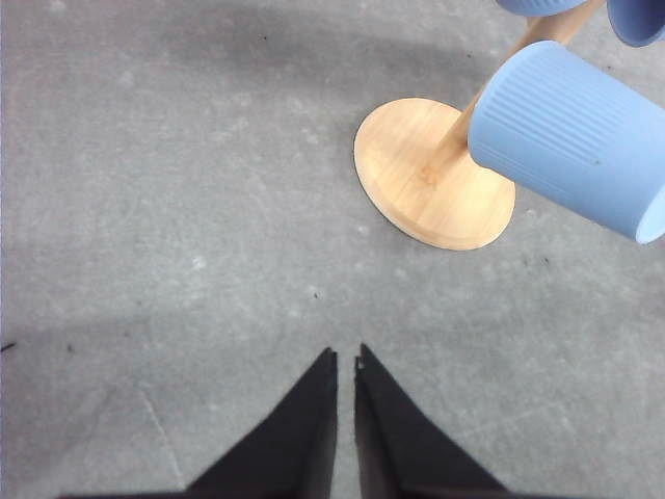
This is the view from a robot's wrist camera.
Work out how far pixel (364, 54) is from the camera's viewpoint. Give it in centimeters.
46.2 cm.
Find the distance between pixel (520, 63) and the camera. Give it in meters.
0.259 m.
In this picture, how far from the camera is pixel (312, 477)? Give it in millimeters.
82 mm.
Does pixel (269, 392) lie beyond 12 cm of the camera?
Yes.
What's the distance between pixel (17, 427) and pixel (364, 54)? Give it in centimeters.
40.3 cm.
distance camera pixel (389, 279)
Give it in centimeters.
35.4 cm.
